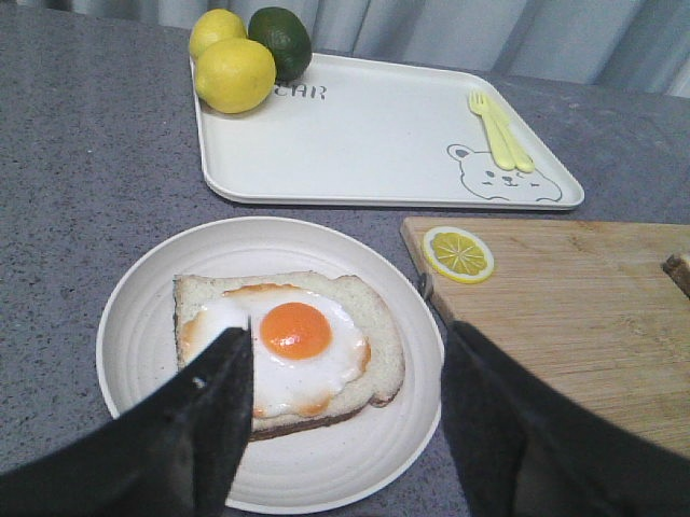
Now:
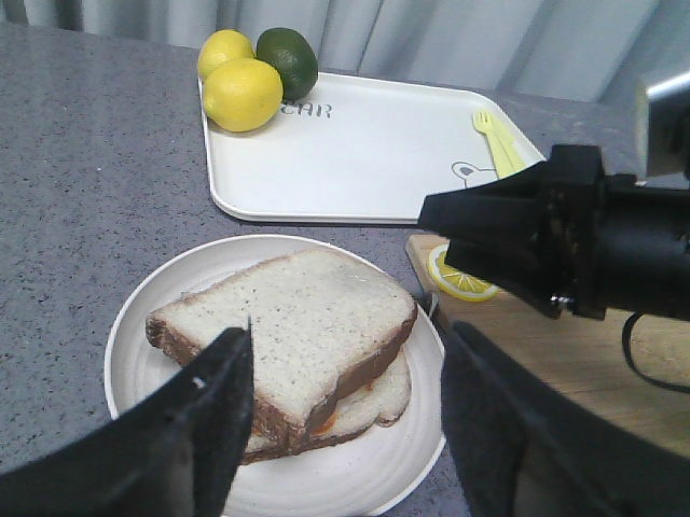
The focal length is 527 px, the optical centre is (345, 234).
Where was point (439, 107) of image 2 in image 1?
[434, 89]
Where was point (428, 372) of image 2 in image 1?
[422, 352]
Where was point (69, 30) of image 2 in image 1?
[58, 10]
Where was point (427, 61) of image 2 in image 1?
[422, 43]
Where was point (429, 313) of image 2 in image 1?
[423, 296]
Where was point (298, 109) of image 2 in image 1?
[291, 90]
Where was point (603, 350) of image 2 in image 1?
[596, 331]
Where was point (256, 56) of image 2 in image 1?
[248, 36]
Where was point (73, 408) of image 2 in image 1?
[66, 391]
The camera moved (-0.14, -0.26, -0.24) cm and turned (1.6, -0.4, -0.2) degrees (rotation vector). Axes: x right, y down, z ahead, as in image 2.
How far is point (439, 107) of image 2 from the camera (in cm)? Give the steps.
In image 1: (434, 89)
Lens distortion: small
Without the rotation = (434, 89) rotated by (-1.6, 0.4, 0.2) degrees = (438, 105)
Shift in y = 105 - 107 = -2 px, too small to triangulate
Estimated depth ≈ 66.5 cm
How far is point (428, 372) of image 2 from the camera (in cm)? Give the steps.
In image 1: (422, 352)
Lens distortion: small
Without the rotation = (422, 352) rotated by (-1.6, 0.4, 0.2) degrees = (426, 368)
Shift in y = 368 - 372 = -4 px, too small to triangulate
Estimated depth ≈ 33.5 cm
